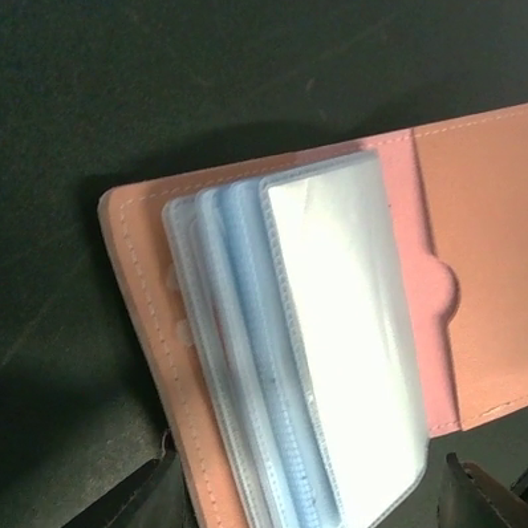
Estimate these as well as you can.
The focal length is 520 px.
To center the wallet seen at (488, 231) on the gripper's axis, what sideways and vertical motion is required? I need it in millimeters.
right 57; up 20
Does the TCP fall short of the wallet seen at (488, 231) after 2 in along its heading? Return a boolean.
True
